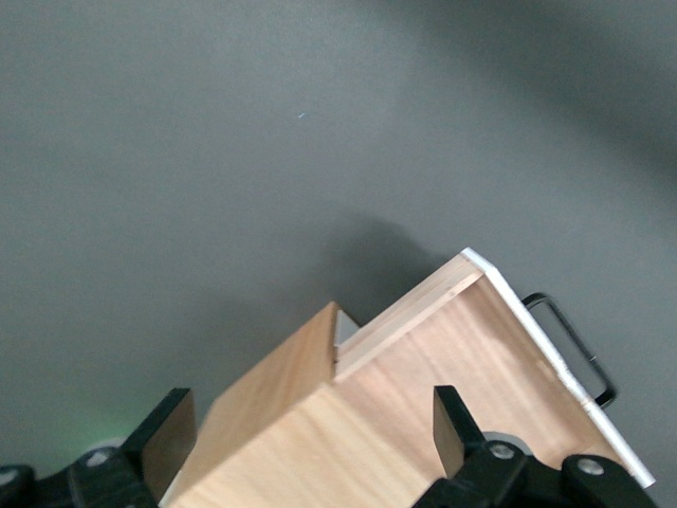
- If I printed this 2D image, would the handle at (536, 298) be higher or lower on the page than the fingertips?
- Higher.
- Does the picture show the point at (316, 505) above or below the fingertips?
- Below.
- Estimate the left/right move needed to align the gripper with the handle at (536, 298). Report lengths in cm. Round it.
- Right by 21 cm.
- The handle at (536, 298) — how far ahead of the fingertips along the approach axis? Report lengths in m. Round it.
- 0.27 m.
